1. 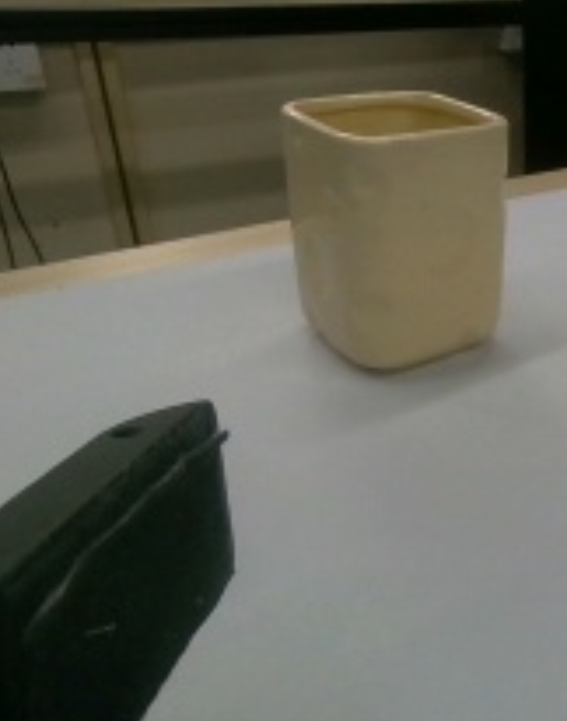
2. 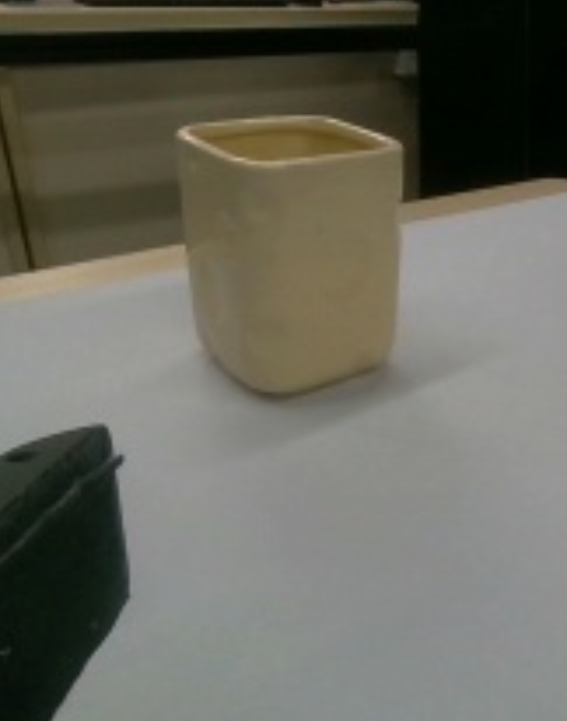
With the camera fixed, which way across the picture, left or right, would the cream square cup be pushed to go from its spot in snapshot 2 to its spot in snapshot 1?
right

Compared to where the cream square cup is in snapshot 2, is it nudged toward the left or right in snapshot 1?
right

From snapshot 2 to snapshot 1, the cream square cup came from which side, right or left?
left

